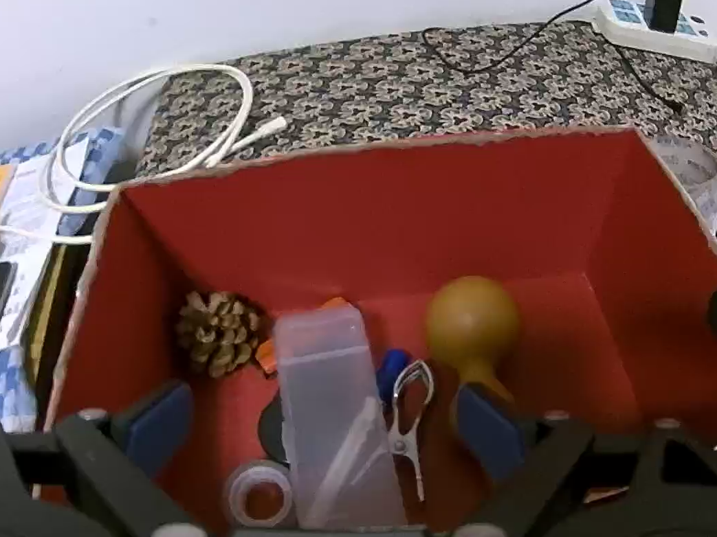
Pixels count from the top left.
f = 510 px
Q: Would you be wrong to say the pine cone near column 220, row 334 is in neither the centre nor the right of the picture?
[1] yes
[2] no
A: [2]
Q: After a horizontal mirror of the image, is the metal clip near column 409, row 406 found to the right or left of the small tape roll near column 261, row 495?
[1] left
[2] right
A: [1]
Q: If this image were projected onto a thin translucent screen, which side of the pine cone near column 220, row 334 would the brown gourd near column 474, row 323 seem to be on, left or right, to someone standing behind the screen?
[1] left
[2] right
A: [1]
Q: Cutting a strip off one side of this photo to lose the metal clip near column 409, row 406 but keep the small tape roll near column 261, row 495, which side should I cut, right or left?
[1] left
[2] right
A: [2]
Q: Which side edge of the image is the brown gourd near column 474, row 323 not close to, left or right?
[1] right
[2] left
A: [2]
